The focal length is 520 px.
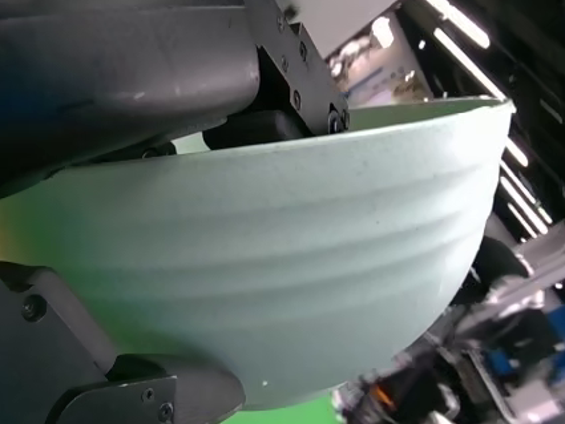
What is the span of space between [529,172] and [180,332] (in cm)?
615.0

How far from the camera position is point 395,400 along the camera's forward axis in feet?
9.01

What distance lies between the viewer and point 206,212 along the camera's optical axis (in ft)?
0.33

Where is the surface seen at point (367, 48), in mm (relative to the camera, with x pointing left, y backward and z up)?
(-842, -5292, 1621)

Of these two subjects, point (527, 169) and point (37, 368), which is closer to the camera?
point (37, 368)

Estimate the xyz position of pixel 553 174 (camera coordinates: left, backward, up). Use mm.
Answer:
(-2877, -5588, 392)

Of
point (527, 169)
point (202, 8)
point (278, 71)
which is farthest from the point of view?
point (527, 169)

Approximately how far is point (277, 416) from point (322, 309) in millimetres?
550

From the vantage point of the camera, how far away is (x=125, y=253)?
0.10 m

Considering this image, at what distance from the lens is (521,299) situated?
249.6 cm

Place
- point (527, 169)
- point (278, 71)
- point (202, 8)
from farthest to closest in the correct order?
point (527, 169), point (278, 71), point (202, 8)

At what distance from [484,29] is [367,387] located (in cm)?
403.3

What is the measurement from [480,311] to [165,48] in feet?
8.54

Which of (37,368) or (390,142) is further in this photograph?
(390,142)

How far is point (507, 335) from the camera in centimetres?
297.5

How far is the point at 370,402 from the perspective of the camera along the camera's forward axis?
9.079 ft

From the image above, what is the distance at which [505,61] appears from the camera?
17.470 ft

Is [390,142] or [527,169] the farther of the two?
[527,169]

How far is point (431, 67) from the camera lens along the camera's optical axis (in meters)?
5.45

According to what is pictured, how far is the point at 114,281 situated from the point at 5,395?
0.04m

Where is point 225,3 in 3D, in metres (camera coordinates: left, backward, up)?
(0.008, -0.070, 0.028)

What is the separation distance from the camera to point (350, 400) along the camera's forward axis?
2.65 metres
